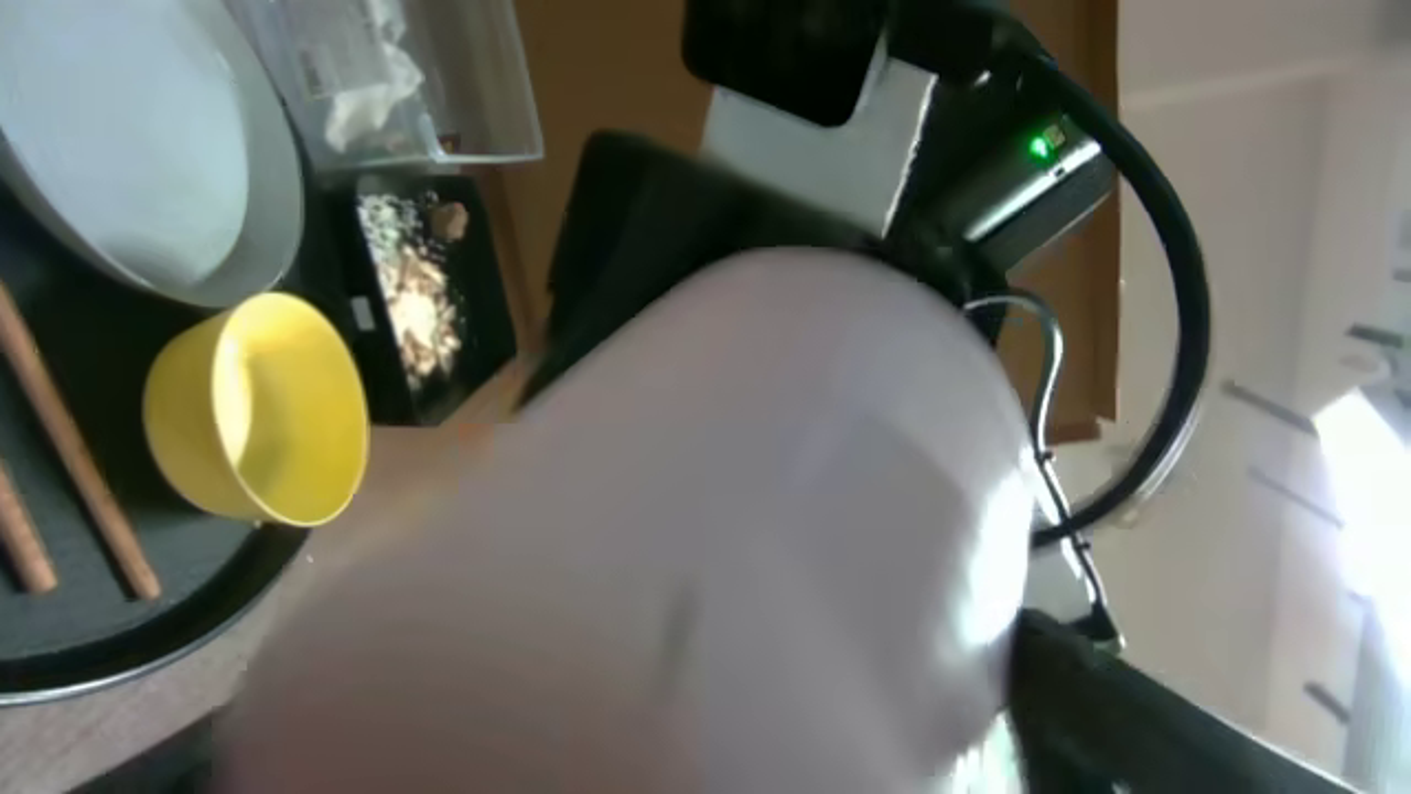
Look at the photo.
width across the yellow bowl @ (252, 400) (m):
0.115
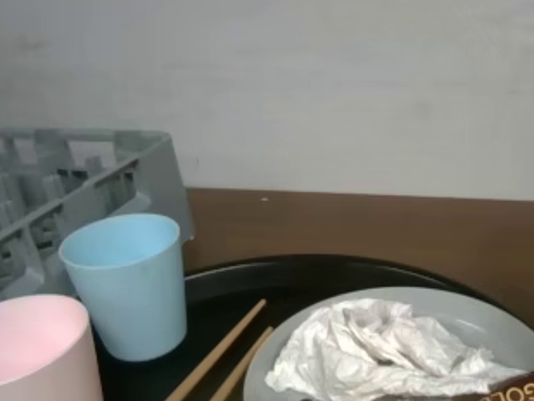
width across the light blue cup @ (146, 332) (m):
0.064
